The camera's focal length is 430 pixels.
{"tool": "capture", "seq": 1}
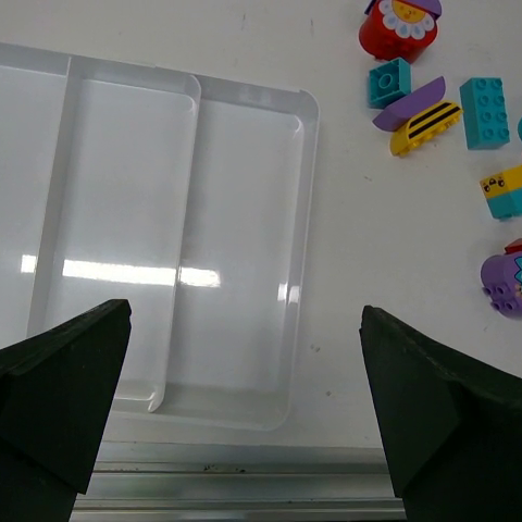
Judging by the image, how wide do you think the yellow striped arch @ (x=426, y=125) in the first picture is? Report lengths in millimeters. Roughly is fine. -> 24 mm
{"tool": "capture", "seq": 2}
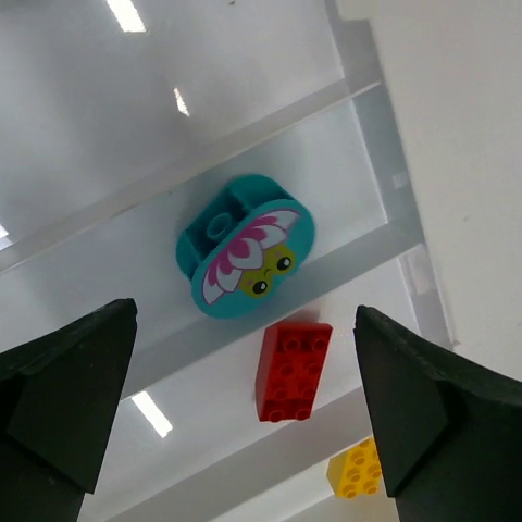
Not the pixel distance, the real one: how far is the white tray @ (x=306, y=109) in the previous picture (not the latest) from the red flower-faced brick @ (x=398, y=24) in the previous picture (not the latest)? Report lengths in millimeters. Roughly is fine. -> 117 mm
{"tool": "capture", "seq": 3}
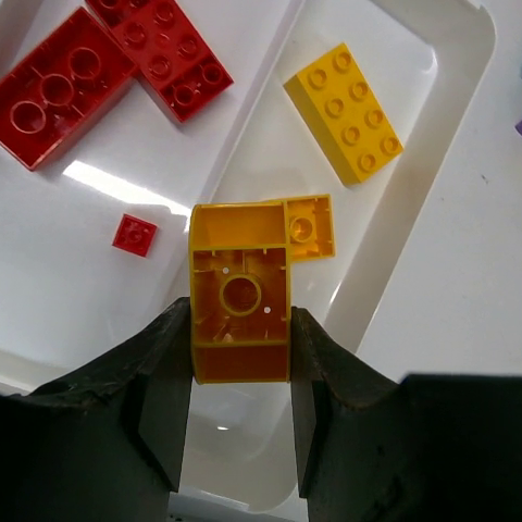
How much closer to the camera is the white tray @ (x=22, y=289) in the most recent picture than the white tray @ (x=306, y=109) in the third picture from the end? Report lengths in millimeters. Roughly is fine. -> 168 mm
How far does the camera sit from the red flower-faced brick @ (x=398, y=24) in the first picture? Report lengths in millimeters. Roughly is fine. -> 374 mm
